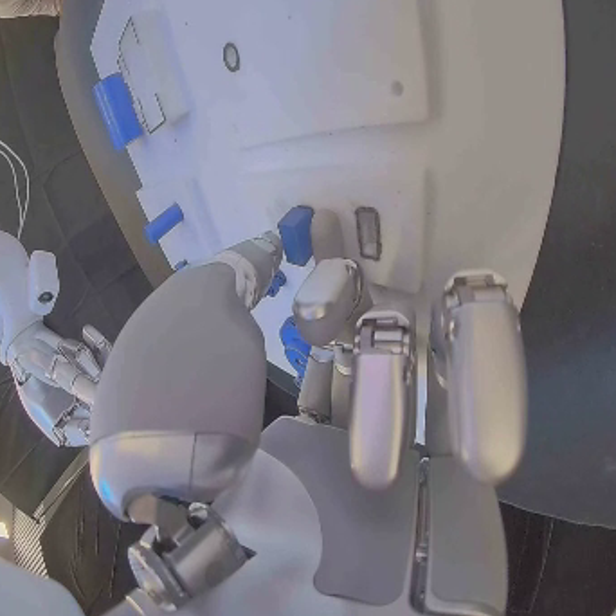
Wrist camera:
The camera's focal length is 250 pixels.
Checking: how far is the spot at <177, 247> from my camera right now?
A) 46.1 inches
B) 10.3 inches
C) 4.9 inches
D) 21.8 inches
B
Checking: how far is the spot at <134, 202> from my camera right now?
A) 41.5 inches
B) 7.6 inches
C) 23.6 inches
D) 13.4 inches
D
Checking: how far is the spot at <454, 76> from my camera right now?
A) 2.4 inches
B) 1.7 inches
A
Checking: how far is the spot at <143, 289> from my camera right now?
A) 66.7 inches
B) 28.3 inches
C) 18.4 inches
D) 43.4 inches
D
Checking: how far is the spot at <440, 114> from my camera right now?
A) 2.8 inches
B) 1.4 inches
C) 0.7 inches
A
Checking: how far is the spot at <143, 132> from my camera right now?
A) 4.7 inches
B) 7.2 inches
B
